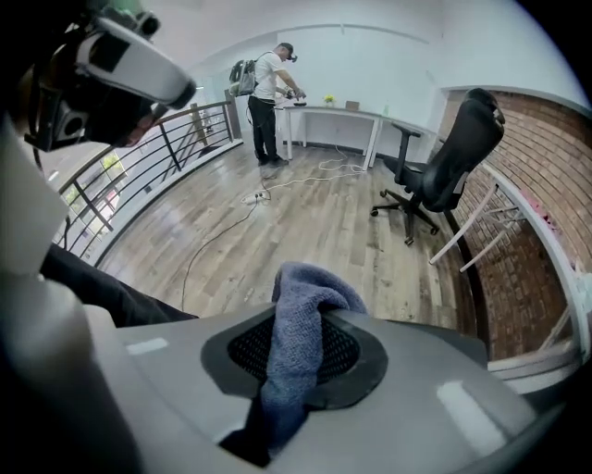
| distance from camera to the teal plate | Not in the image |
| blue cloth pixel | (298, 334) |
